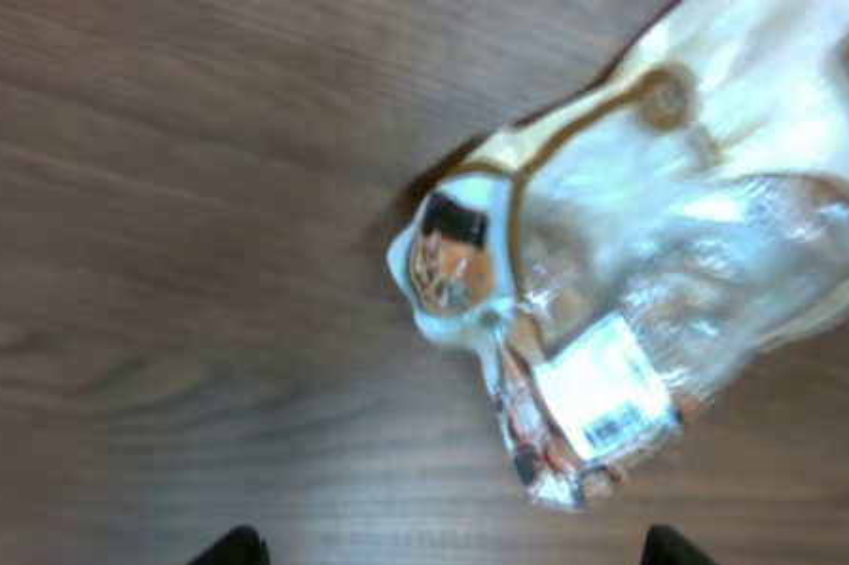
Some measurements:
Query: To get to the white printed label, must the bag near (768,182) move right or left in the picture?
Result: left
Query: quick one: does the barcode have to move left or right to line up with the gripper?
Result: left
Query: up or down in the image to move the gripper toward the bag near (768,182)?
Result: up
Query: For reaching the bag near (768,182), does the barcode go up or down in the picture?
Result: up
Query: To place the white printed label at the bag near (768,182), would a person move it down or up in the picture?
Result: up
